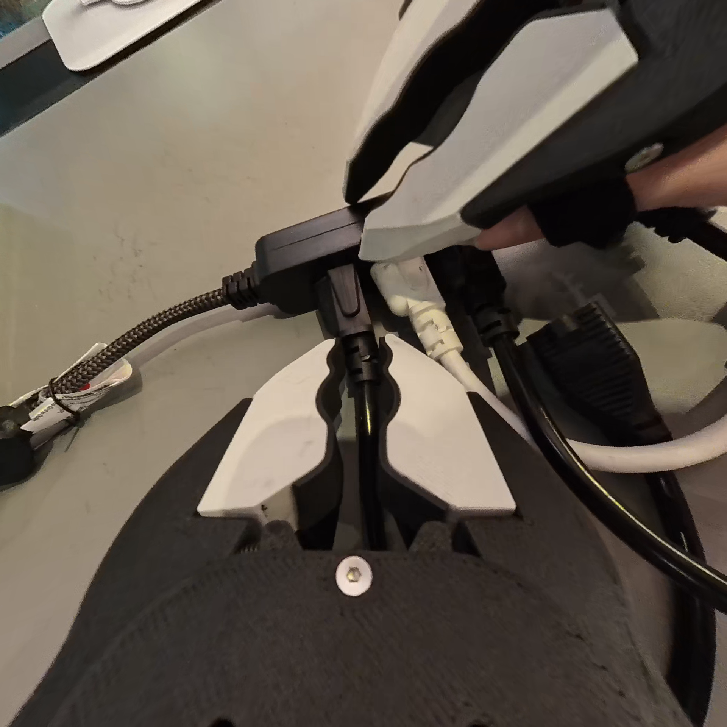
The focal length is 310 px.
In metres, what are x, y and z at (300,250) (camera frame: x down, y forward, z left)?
(-0.051, 0.136, 0.028)

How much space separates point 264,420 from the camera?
8.6cm

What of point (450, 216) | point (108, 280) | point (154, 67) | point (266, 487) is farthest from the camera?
point (154, 67)

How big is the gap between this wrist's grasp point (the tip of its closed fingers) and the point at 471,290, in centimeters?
5.3

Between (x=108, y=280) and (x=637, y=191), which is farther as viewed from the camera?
(x=108, y=280)

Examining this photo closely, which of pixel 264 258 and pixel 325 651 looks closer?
pixel 325 651

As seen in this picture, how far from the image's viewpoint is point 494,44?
88 millimetres

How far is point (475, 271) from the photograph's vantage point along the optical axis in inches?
5.02

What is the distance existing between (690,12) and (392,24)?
269 millimetres

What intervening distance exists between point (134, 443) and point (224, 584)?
0.15 metres

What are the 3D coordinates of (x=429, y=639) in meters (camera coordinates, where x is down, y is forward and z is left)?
(0.039, 0.043, -0.009)

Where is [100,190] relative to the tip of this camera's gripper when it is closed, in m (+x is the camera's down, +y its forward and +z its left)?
(-0.122, 0.087, 0.199)

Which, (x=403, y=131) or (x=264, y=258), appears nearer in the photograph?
(x=403, y=131)

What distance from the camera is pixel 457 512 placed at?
0.207ft

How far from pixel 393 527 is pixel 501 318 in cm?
9.9

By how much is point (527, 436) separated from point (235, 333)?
154 millimetres

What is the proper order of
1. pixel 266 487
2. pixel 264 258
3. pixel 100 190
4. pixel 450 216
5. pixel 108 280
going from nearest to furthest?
pixel 266 487 < pixel 450 216 < pixel 264 258 < pixel 108 280 < pixel 100 190

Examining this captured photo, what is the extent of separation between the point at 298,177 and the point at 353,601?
226 mm

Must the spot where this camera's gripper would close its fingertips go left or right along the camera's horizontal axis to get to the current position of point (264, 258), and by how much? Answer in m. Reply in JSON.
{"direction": "left", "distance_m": 0.045}

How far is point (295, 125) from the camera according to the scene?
0.712 ft

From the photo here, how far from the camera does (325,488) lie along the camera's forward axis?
7.1 centimetres

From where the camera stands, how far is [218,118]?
0.23 m

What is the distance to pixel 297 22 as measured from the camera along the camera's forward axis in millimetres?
252

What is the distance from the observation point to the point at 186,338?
0.588 feet

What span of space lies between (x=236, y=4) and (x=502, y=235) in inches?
14.48

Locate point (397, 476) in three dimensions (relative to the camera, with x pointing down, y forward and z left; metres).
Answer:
(0.026, 0.070, -0.008)

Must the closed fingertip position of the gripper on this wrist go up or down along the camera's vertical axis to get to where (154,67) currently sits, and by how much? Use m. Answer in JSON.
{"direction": "up", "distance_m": 0.251}
